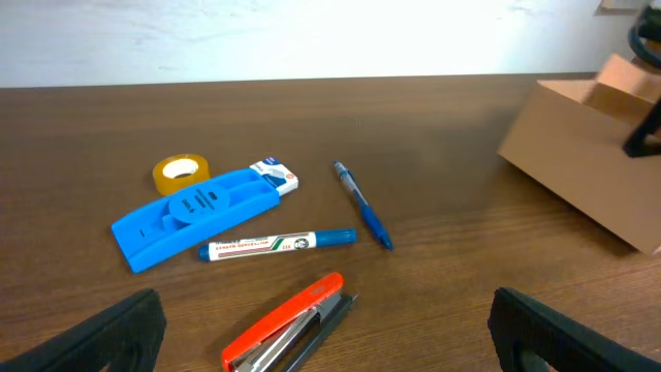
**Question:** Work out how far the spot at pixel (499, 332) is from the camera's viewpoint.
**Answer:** From the viewpoint of this photo, the spot at pixel (499, 332) is 0.092 meters away.

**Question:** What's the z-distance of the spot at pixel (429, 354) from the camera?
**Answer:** The spot at pixel (429, 354) is at a depth of 0.246 meters.

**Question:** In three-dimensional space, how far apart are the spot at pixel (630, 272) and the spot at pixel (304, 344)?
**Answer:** The distance from the spot at pixel (630, 272) to the spot at pixel (304, 344) is 0.327 meters.

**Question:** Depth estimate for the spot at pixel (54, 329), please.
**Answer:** Along the camera's viewing axis, the spot at pixel (54, 329) is 0.235 meters out.

